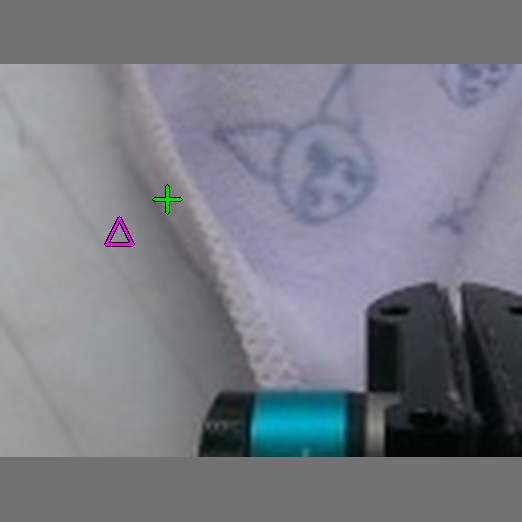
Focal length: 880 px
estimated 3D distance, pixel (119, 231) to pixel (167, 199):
1 centimetre
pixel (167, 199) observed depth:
15 centimetres
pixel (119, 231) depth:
16 centimetres
